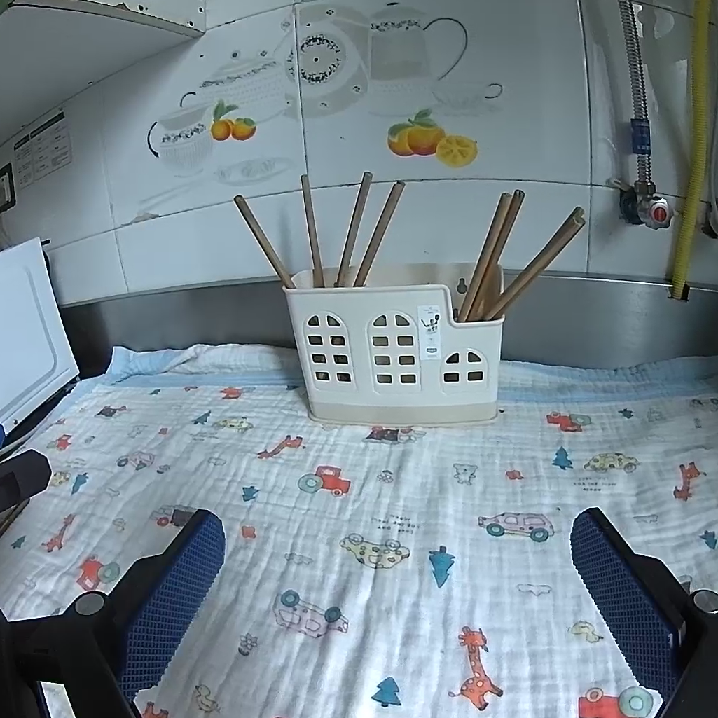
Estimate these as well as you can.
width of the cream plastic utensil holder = 18.8 cm
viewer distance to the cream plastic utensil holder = 38.5 cm
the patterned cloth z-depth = 22.3 cm
